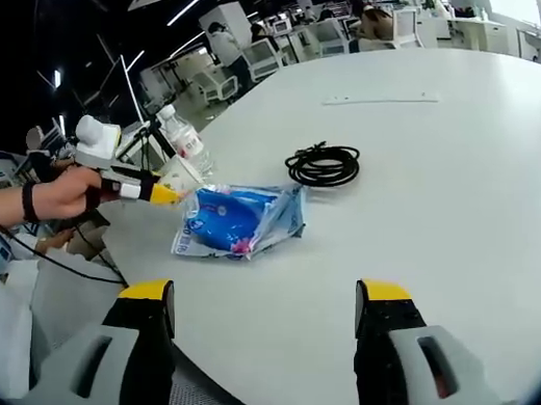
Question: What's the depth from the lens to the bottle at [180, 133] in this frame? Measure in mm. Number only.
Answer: 407

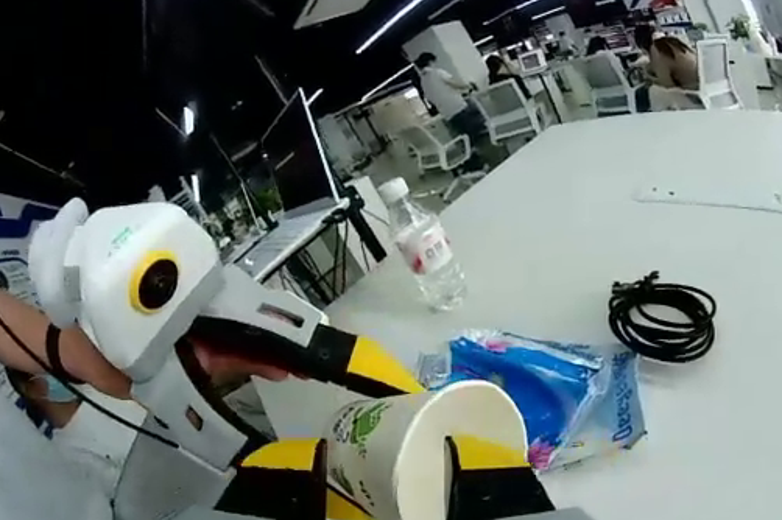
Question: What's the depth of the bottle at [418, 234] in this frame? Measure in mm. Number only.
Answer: 370

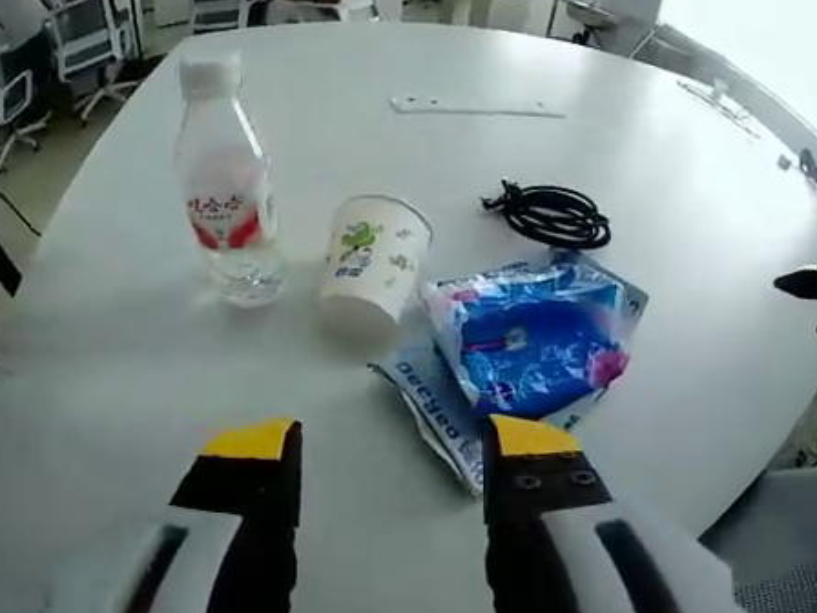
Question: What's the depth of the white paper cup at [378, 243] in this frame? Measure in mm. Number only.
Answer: 242

